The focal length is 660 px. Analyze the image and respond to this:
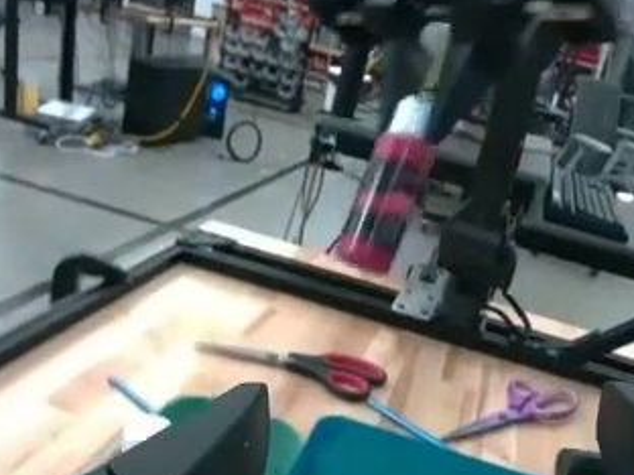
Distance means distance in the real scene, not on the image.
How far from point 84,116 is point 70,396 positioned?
4322 millimetres

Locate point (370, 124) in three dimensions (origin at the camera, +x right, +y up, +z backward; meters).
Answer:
(0.109, 0.219, -1.308)

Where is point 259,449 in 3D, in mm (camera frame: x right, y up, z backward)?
(-9, -32, -98)

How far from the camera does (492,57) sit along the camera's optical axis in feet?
1.222

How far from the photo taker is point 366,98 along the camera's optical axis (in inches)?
53.60

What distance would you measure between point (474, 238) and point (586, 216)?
0.547m

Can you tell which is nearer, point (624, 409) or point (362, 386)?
point (624, 409)

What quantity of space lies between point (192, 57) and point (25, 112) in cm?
122.8

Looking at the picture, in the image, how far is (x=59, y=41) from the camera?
16.931ft

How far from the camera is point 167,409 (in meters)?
0.470

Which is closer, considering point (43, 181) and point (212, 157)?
point (43, 181)

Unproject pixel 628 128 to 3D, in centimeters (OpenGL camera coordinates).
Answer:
(269.2, 94.1, -552.1)

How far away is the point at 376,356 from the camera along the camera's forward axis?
72.7 cm

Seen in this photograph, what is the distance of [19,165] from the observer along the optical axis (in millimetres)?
3885

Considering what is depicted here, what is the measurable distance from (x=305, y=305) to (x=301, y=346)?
0.104m

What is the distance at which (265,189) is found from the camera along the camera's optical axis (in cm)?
436.5

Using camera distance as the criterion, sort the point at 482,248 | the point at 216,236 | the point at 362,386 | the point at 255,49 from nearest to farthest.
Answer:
the point at 362,386, the point at 482,248, the point at 216,236, the point at 255,49

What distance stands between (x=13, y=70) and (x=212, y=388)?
14.368ft

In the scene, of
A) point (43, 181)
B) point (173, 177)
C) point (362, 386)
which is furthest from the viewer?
point (173, 177)

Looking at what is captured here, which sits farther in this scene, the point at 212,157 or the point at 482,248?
the point at 212,157

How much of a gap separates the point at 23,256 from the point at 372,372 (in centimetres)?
248.8

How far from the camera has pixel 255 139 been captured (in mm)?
5419

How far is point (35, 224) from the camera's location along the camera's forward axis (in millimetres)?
3165
